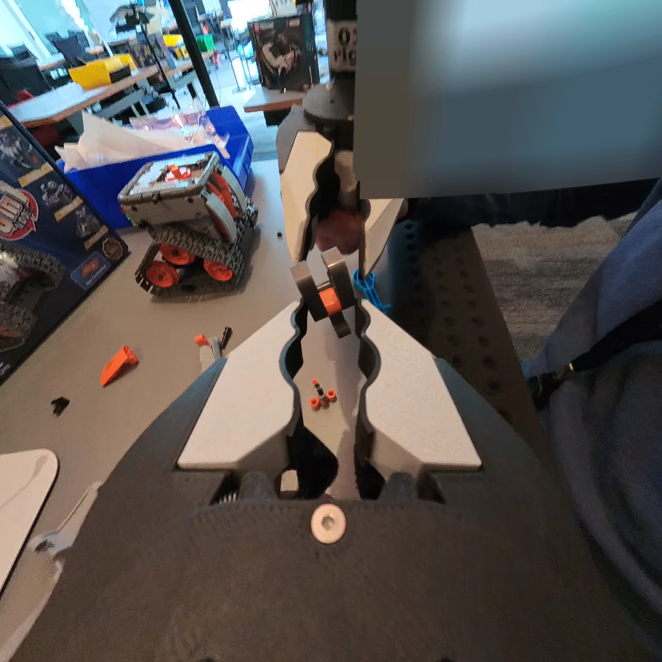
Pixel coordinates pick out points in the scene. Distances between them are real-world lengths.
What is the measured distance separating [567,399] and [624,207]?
23.6 cm

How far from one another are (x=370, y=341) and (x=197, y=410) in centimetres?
5.9

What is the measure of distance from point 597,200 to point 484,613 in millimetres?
408

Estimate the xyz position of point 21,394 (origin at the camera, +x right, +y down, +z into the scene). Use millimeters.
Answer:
(-327, 68, 294)

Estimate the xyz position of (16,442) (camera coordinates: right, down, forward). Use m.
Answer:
(-0.295, 0.104, 0.260)

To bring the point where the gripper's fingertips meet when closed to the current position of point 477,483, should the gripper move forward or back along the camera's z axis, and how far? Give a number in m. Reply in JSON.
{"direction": "back", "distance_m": 0.093}

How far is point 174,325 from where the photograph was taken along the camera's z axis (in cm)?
32.7

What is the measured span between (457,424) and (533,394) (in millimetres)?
232

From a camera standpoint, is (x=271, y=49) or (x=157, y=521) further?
(x=271, y=49)

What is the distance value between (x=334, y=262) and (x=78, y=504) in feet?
0.889

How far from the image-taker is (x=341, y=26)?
170 mm

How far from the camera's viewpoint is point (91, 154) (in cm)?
40.8

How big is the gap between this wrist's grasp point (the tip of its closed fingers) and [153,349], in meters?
0.254

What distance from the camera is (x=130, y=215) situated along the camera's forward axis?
11.96 inches

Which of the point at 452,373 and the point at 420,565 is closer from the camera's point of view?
the point at 420,565

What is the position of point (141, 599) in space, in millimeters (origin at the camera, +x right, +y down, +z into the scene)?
(-28, 40, 41)

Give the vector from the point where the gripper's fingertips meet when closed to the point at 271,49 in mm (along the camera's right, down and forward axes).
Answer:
(-293, -1381, 1225)

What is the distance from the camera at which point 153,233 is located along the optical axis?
33.0 centimetres

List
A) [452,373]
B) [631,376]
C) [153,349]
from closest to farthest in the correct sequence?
[452,373] → [631,376] → [153,349]

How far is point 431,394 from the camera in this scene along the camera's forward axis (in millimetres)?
80

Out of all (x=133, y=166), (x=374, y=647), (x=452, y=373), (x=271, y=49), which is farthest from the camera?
(x=271, y=49)

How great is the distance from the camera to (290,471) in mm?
209

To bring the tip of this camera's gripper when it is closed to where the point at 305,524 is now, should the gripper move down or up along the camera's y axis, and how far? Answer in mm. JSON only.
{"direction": "down", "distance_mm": 50}

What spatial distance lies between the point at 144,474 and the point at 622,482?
0.825 ft

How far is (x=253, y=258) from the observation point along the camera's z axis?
15.31 inches

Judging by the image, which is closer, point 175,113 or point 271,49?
point 175,113

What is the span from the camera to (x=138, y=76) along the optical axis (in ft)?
6.626
